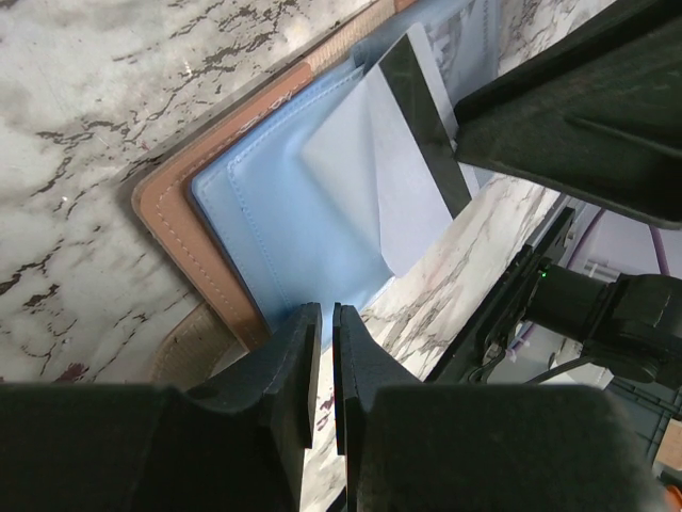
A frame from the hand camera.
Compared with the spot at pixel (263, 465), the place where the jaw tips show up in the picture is higher.
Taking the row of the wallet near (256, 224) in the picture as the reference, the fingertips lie below it.
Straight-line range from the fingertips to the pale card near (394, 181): 5.3 centimetres.
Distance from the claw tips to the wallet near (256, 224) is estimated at 5.1 centimetres.
